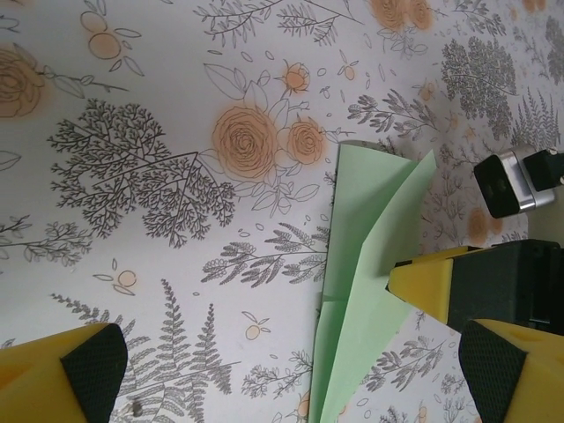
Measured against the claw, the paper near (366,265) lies right.
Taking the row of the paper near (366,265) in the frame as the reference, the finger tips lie below it.
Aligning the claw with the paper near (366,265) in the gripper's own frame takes 5.0 centimetres to the right and 5.6 centimetres down.
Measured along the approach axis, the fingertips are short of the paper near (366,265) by 11.5 centimetres.
